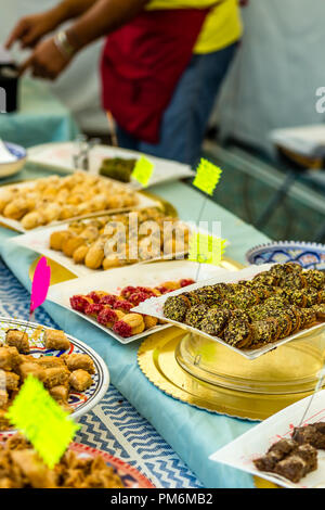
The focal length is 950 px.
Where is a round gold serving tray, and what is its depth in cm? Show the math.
Pixel: (67, 275)
Edge pixels: (28, 272), (241, 264)
Size in the image = sqrt((241 - 28)^2 + (272 - 264)^2) = 213 px
Physical size ≈ 34.0 cm
Depth = focal length * physical size / size in the image = 950 * 34.0 / 213 = 151.6 cm
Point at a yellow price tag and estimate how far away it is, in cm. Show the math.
Pixel: (42, 421)
Edge pixels: (23, 384), (61, 456)
Size in the image = sqrt((61 - 23)^2 + (456 - 384)^2) = 81 px
Physical size ≈ 8.5 cm
Depth = focal length * physical size / size in the image = 950 * 8.5 / 81 = 99.7 cm
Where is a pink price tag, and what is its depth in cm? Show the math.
Pixel: (40, 284)
Edge pixels: (31, 313), (44, 257)
Size in the image = sqrt((44 - 31)^2 + (313 - 257)^2) = 57 px
Physical size ≈ 7.1 cm
Depth = focal length * physical size / size in the image = 950 * 7.1 / 57 = 118.3 cm
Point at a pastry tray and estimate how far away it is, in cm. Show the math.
Pixel: (126, 280)
Edge pixels: (50, 300), (221, 269)
Size in the image = sqrt((221 - 50)^2 + (300 - 269)^2) = 174 px
Physical size ≈ 26.9 cm
Depth = focal length * physical size / size in the image = 950 * 26.9 / 174 = 146.9 cm
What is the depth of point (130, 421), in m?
1.224
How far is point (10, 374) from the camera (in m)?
1.123
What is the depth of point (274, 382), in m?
1.211
